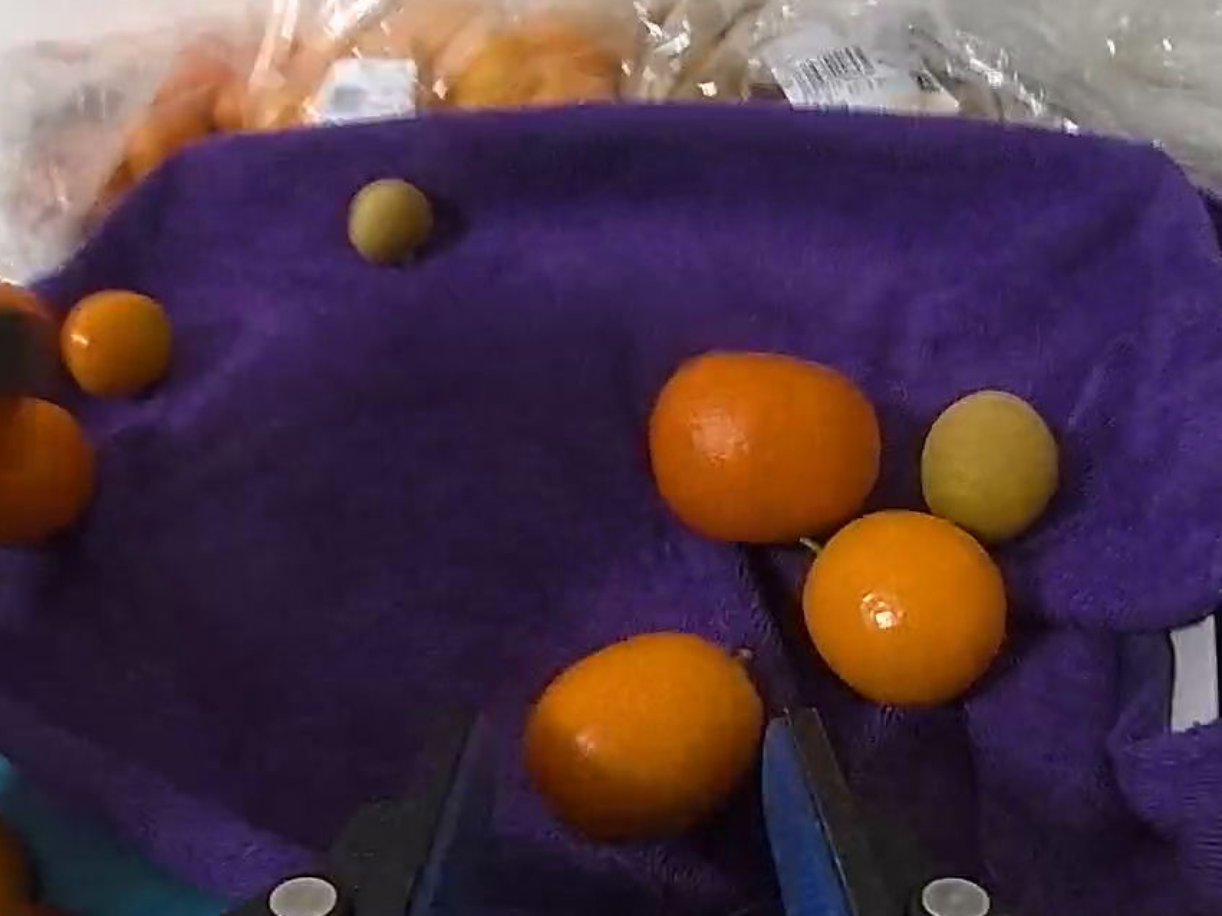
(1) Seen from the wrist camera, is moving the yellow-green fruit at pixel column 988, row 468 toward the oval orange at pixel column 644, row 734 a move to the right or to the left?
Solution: Left.
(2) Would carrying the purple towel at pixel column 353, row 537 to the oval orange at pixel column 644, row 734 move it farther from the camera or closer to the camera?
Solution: Closer.
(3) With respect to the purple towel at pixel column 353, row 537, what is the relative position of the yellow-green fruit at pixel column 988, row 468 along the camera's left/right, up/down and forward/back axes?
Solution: 12.3 centimetres right / 1.3 centimetres up / 4.5 centimetres back.
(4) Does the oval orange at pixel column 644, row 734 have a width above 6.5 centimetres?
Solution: No.
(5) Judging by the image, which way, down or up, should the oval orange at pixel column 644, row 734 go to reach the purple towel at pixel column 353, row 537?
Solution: Up.
